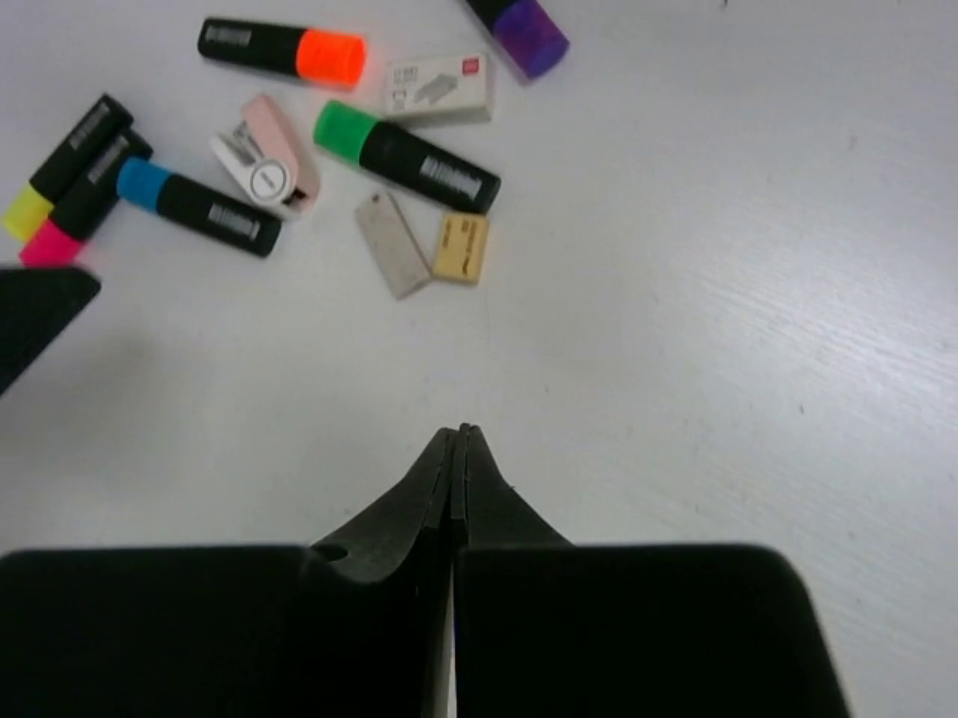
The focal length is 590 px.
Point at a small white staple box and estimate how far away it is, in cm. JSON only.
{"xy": [443, 89], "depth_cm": 29.5}
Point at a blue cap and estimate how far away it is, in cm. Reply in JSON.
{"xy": [141, 180], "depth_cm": 33.7}
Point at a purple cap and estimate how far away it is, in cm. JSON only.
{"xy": [524, 30], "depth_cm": 28.5}
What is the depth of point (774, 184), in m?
0.269
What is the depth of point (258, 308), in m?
0.331
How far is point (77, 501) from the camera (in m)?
0.353
